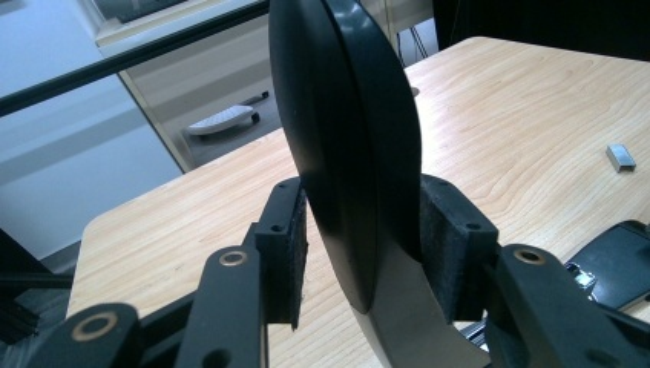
| estimated 3D distance, the spot at <223, 65> to the spot at <189, 147> | 26.9 in |
| camera depth of the spot at <66, 338> | 2.0 in |
| camera-to-spot at <223, 65> distance | 56.4 in |
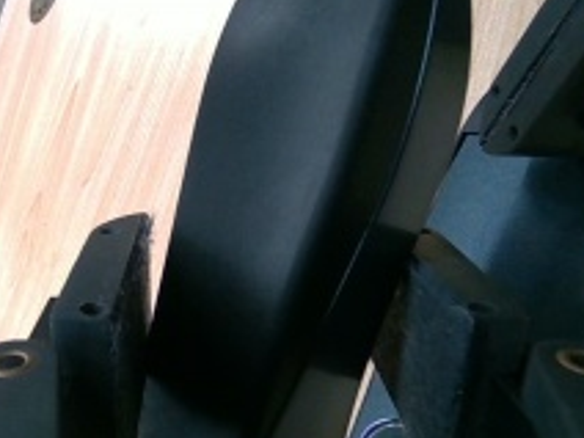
| estimated 3D distance, the spot at <119, 376> to the spot at <480, 414> | 1.7 in |
| camera depth of the spot at <53, 378> | 2.5 in |
| camera-to-spot at <400, 315> distance | 3.5 in |
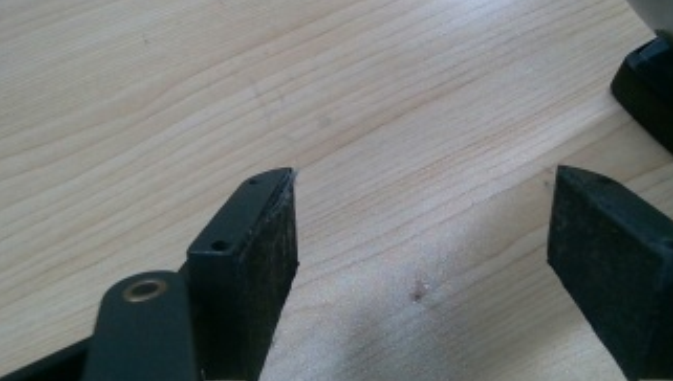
| estimated 3D distance, the spot at <577, 80> to the spot at <642, 377> | 5.3 in |
| camera depth of the spot at <294, 128> | 7.5 in |
| camera-to-spot at <93, 120> distance | 8.5 in |
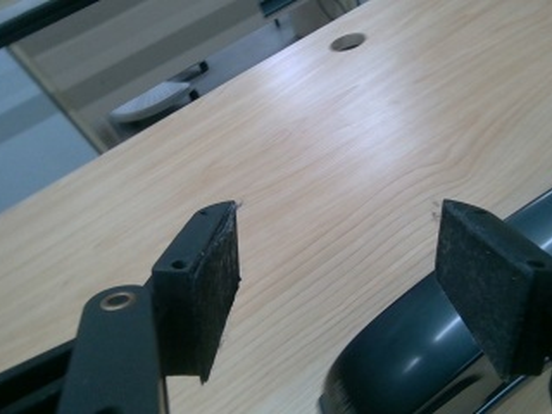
| estimated 3D distance, the spot at <159, 133> to the spot at <226, 21> | 46.5 in |
| camera depth of the spot at <226, 21> | 58.7 in |
| camera-to-spot at <309, 118> distance | 16.0 in |
